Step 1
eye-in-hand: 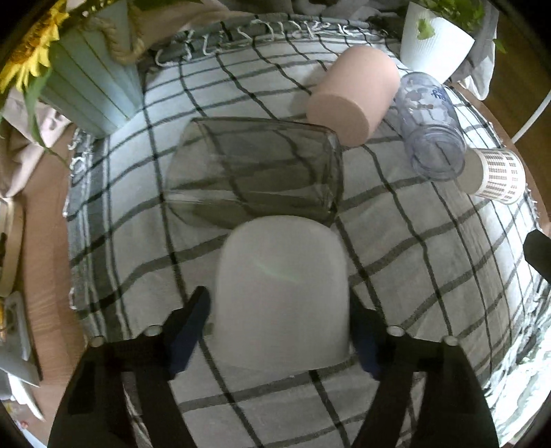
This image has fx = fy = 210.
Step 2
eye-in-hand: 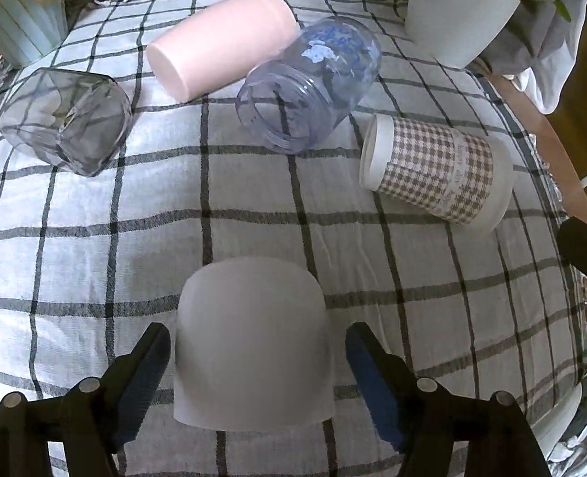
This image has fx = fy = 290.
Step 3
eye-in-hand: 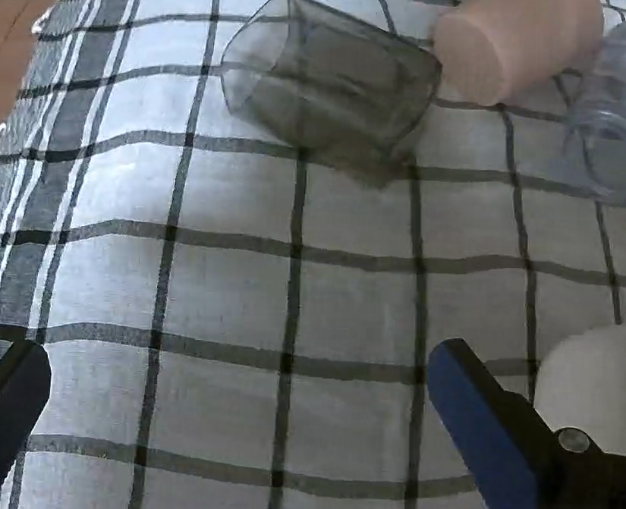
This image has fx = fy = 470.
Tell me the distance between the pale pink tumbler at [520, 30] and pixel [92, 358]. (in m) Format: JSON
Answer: {"answer_m": 0.276}
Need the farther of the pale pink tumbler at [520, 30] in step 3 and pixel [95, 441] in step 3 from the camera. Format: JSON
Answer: {"answer": "pale pink tumbler at [520, 30] in step 3"}
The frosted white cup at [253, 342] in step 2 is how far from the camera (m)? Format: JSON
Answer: {"answer_m": 0.093}
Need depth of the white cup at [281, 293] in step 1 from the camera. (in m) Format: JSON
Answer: {"answer_m": 0.081}
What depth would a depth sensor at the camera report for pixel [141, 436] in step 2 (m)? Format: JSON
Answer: {"answer_m": 0.117}
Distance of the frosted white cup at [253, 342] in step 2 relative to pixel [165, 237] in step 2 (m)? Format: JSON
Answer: {"answer_m": 0.100}
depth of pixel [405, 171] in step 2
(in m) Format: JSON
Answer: {"answer_m": 0.159}
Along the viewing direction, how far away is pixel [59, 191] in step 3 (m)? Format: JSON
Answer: {"answer_m": 0.223}
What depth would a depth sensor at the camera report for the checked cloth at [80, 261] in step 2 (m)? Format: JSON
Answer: {"answer_m": 0.146}
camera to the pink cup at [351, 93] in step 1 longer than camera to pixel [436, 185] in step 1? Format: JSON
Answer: {"answer": false}
